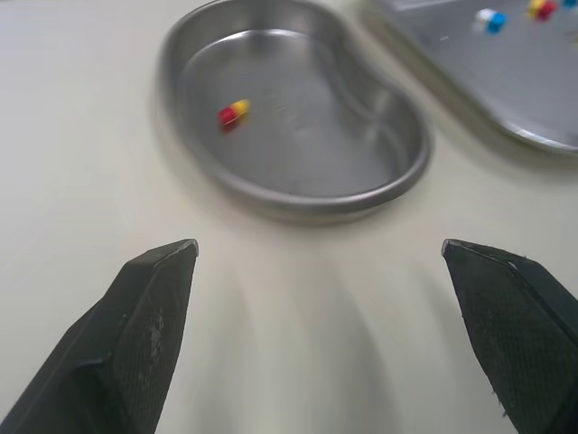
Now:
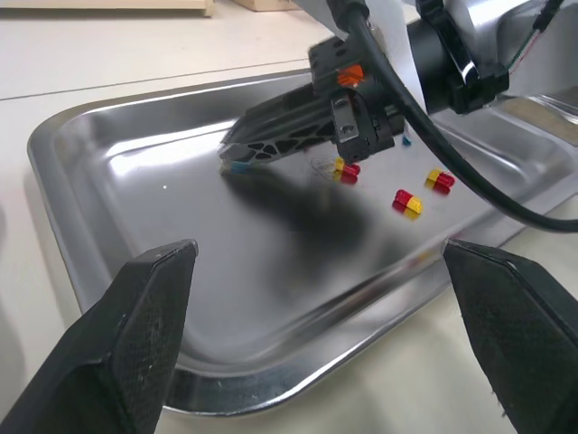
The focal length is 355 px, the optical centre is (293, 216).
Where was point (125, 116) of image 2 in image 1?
out of view
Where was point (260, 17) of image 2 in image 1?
out of view
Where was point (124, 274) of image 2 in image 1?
on the gripper
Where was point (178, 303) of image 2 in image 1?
on the gripper
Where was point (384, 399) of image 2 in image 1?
out of view
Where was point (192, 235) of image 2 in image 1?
[485, 75]
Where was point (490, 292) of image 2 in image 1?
on the gripper
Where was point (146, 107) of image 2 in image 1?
out of view
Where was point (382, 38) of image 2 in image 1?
out of view
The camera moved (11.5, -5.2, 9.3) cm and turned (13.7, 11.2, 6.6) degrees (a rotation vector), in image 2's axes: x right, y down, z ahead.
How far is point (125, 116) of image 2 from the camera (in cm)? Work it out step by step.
In image 1: out of view, so can't triangulate
Depth ≈ 21.1 cm
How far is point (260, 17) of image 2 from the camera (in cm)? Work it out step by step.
In image 1: out of view, so can't triangulate
Depth ≈ 50.5 cm
